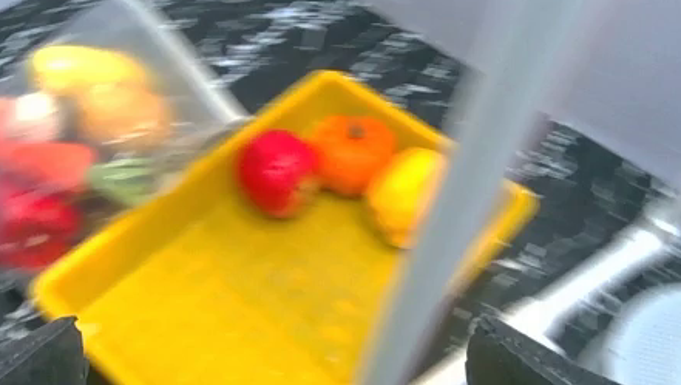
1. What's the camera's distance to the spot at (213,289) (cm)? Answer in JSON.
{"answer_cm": 57.9}
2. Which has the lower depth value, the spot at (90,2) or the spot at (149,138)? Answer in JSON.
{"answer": "spot at (149,138)"}
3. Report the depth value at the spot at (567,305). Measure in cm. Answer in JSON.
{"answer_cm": 61.0}
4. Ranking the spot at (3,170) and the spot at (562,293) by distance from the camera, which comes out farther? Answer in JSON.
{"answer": "spot at (562,293)"}
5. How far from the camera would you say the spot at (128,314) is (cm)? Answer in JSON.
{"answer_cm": 55.2}
